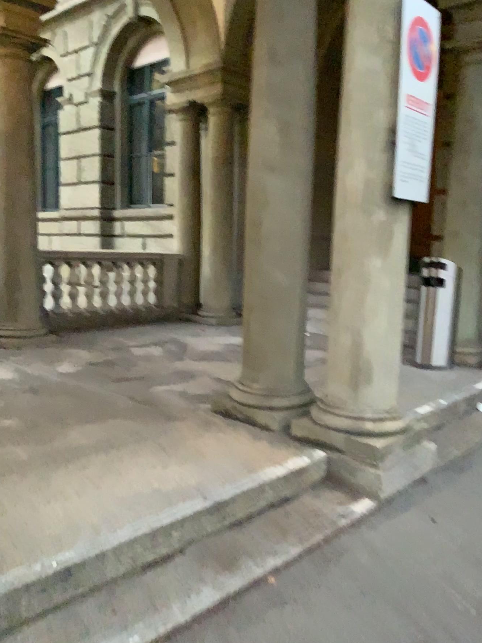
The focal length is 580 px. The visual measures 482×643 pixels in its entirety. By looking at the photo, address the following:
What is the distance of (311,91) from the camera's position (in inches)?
136

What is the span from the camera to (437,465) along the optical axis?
340 cm

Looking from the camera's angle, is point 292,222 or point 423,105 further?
point 292,222

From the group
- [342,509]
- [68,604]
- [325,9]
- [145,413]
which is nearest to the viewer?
[68,604]

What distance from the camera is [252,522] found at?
2681 mm

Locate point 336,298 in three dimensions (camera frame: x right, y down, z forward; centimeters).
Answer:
(53, -12, 319)

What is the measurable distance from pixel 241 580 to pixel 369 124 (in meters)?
2.29

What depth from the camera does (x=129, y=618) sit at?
6.57 feet

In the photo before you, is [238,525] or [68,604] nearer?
[68,604]

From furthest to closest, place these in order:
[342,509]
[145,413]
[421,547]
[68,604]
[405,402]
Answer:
[405,402]
[145,413]
[342,509]
[421,547]
[68,604]

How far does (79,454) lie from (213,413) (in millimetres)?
1040

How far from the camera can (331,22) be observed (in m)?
3.40

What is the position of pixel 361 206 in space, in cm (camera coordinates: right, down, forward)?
(64, -62, 309)

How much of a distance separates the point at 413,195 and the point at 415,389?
2165 mm

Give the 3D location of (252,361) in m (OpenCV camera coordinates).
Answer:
(0.07, 0.26, 3.69)

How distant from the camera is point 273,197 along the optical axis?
3507 millimetres

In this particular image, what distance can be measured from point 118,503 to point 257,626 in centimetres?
79

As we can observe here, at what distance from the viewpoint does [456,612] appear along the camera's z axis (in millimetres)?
2166

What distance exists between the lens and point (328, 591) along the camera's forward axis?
2.27 m

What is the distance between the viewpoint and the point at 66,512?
240 centimetres

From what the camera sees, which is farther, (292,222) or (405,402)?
(405,402)

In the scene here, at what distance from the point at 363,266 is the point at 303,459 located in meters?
1.09

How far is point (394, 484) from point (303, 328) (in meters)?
1.09
